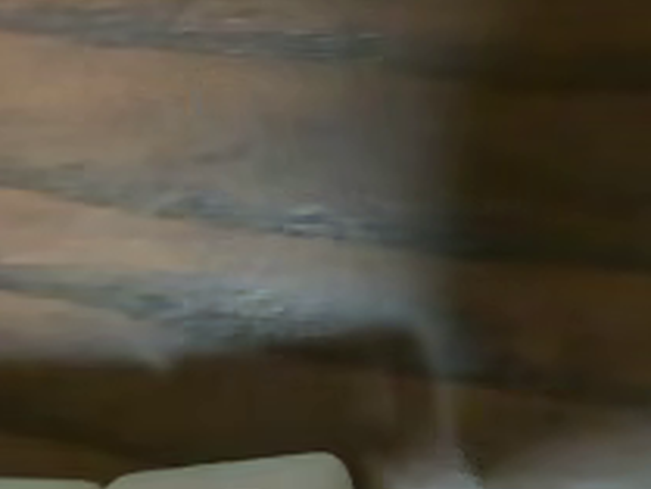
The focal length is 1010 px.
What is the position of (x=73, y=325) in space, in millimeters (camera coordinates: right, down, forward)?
(-29, 10, 120)

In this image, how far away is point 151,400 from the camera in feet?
0.391

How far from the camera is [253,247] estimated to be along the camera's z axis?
11.3 cm

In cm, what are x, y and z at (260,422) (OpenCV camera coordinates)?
(-0.7, 2.1, 11.6)

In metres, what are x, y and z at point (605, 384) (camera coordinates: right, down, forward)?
(0.030, 0.015, 0.105)

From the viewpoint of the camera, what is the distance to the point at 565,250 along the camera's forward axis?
0.104 m

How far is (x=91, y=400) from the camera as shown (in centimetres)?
12.1

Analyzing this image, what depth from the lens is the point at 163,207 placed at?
11.5cm

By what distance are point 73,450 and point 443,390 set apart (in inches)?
1.84

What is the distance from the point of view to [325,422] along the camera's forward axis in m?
0.114

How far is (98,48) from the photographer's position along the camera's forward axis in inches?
4.47

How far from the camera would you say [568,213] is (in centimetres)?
10.3

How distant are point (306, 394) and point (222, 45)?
3.9 centimetres

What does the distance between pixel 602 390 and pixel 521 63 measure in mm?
35

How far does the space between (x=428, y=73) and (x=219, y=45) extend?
2.2cm

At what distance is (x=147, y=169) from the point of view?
0.114 m

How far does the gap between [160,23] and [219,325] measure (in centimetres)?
3.3

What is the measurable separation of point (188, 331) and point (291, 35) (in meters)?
0.035
